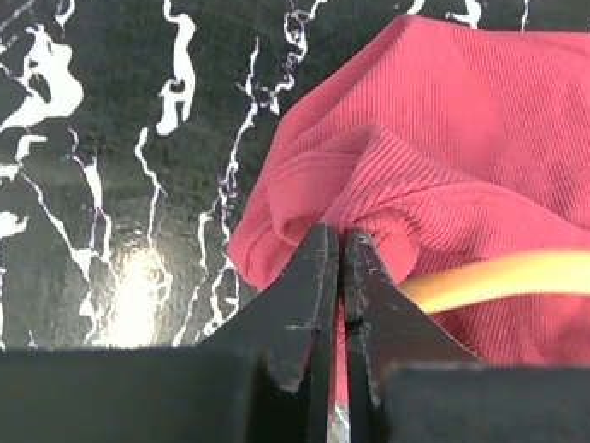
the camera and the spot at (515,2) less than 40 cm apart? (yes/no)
Yes
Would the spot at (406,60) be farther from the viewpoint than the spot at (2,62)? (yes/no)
No
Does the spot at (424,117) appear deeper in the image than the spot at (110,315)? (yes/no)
No
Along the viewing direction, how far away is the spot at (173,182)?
28.5 cm
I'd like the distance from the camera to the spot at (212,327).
28.4 cm
